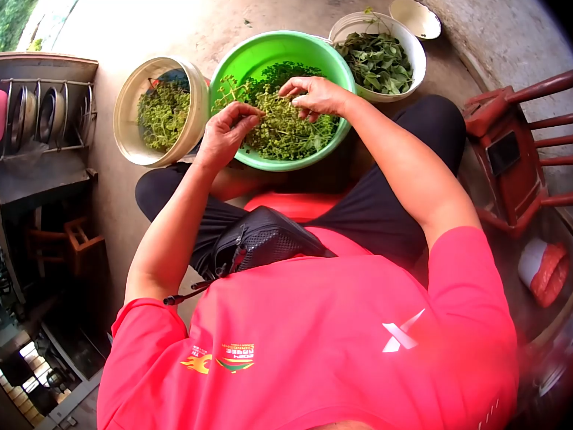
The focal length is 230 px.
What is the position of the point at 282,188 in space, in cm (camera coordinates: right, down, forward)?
(-1.2, -8.2, 70.4)

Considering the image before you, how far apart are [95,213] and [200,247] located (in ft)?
3.784

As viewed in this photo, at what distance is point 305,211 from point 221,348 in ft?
1.290

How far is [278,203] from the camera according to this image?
1.920 feet

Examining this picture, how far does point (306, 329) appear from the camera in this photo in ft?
0.620

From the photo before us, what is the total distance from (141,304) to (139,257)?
84 millimetres

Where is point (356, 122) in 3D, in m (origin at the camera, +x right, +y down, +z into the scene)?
(0.109, -0.141, 0.317)

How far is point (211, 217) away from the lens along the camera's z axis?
45.9 cm

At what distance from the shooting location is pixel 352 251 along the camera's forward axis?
0.346 meters

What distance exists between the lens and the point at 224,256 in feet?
1.125

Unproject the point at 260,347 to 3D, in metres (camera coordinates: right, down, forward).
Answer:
(-0.021, 0.118, 0.176)

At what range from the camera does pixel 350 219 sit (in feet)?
1.229

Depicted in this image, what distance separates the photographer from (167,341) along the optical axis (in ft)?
0.604

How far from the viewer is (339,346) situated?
0.548ft

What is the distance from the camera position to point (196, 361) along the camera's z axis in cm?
16.4
